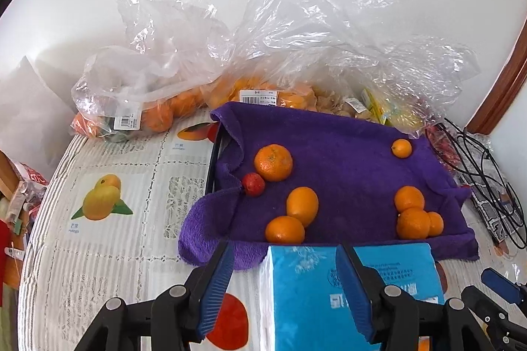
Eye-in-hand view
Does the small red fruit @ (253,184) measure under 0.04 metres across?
yes

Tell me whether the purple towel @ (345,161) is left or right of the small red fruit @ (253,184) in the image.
right

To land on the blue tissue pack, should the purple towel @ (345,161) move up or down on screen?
down

